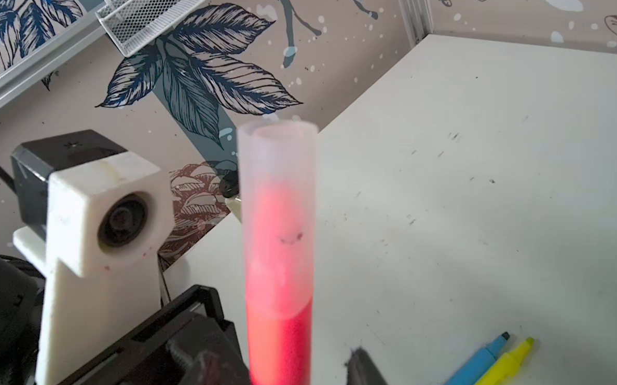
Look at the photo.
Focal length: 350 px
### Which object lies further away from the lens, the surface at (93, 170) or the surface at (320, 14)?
the surface at (320, 14)

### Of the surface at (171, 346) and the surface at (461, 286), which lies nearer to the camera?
the surface at (171, 346)

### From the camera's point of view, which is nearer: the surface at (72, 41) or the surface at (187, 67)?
the surface at (72, 41)

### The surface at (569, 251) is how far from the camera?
approximately 379 millimetres

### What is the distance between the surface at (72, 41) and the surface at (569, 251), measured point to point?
approximately 647 millimetres

